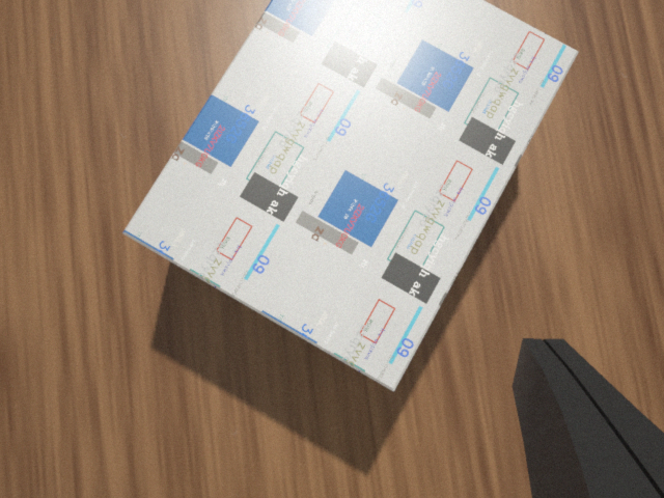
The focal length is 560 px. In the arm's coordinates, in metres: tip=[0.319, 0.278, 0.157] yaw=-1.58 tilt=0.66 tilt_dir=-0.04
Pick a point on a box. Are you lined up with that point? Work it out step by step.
Box: pixel (354, 165)
Where the gripper would land if it went straight down: (408, 338)
Offset right in the picture ≈ -0.026 m
Offset up in the picture ≈ 0.057 m
Picture right, in the arm's axes = (cos(yaw), sin(yaw)) = (cos(-1.58), sin(-1.58)) = (-0.009, -1.000)
Picture up, in the arm's axes = (-sin(yaw), cos(yaw)) = (1.000, -0.009)
Move = offset right × picture right + offset up × picture up = -0.026 × (-0.009, -1.000) + 0.057 × (1.000, -0.009) = (0.057, 0.025) m
Goal = tip + move = (0.319, 0.278) + (0.057, 0.025) = (0.376, 0.303) m
Distance to move = √(0.057² + 0.025²) = 0.062 m
Lined up (within 0.02 m)? 0.062 ≥ 0.02, so no
